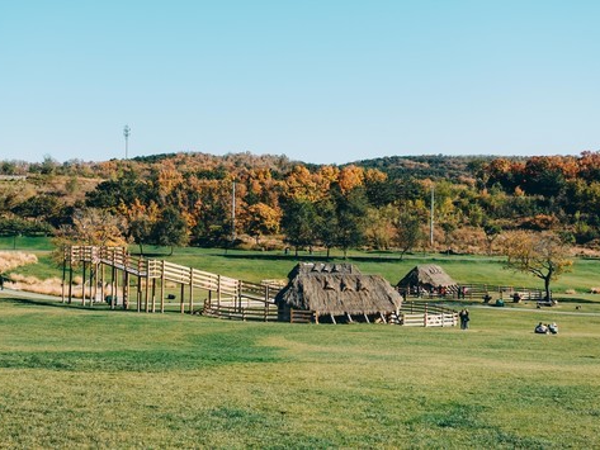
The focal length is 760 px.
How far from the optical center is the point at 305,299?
142 ft

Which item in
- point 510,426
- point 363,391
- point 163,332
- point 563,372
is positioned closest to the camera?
point 510,426

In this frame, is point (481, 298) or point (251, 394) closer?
point (251, 394)

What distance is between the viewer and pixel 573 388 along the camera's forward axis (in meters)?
19.9

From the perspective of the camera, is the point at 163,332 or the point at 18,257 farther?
the point at 18,257

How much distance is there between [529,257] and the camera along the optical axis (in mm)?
69162

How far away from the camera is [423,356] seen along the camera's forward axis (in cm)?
2676

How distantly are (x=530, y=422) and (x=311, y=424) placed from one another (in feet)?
14.8

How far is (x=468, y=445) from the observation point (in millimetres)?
13658

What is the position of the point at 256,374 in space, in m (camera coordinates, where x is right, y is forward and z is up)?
(-1.15, 20.25, -3.99)

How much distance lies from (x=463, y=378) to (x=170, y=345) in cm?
1152

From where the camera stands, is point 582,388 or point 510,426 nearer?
point 510,426

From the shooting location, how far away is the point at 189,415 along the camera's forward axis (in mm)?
14939

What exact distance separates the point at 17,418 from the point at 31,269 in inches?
2458

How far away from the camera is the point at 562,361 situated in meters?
26.9

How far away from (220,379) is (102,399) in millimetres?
3996

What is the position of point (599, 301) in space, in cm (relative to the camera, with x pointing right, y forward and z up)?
(2532, 6628, -646)

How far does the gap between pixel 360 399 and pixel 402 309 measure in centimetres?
3298

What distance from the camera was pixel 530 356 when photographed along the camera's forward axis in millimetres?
28507

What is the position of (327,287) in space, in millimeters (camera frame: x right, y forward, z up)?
(1602, 44312, -3605)

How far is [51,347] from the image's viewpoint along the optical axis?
25.1m

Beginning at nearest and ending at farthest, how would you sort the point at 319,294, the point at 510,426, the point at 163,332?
the point at 510,426, the point at 163,332, the point at 319,294

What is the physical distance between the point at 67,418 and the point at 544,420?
9.54 meters
